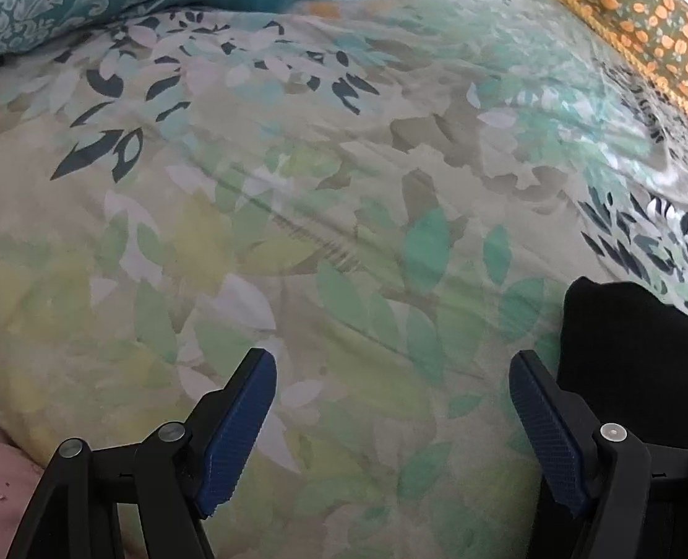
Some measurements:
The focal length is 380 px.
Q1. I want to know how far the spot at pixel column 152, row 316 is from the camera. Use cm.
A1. Roughly 17.8 centimeters.

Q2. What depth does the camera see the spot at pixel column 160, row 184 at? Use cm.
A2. Roughly 21.5 centimeters.

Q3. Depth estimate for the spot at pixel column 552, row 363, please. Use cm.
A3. Roughly 22.0 centimeters.

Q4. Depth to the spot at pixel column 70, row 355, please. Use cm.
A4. Roughly 15.3 centimeters.

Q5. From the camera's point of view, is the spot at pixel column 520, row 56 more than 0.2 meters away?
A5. Yes.

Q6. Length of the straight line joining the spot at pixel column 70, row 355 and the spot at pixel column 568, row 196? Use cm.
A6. Roughly 41.1 centimeters.

